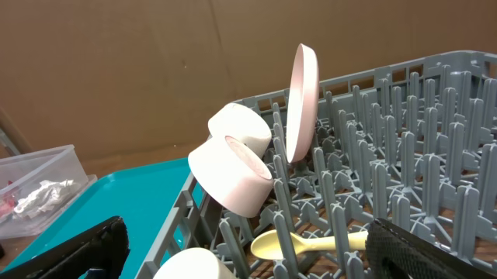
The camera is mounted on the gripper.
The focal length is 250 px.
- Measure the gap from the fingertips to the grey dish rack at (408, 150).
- approx. 11.0 in
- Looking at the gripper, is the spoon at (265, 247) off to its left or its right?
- right
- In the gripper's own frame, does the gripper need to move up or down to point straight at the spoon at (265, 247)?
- down
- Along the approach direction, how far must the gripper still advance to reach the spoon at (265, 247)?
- approx. 4.8 in
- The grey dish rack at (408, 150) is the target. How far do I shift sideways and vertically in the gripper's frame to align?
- right 7.5 in; down 2.6 in
